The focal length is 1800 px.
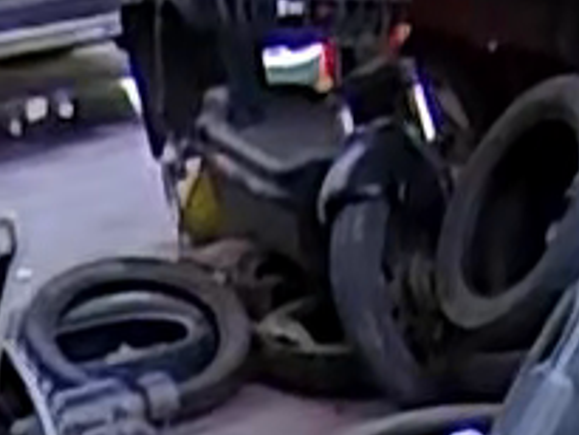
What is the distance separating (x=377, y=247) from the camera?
2663mm

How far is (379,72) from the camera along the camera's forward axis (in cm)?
292.4

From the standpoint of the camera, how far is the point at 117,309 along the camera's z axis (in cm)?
295.9

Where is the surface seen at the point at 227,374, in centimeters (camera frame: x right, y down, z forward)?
(-10.0, 25.4, 292.6)

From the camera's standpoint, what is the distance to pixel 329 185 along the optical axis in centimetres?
273.7

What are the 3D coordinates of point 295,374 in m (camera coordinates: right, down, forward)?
(0.009, 0.244, 2.809)

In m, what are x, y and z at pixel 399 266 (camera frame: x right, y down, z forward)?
(0.160, 0.072, 2.617)

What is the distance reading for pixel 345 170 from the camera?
8.952 feet

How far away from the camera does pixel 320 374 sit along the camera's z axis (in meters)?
2.74

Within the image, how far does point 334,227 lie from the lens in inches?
104.93

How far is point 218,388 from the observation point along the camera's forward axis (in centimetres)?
284.1

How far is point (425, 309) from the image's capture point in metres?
2.60
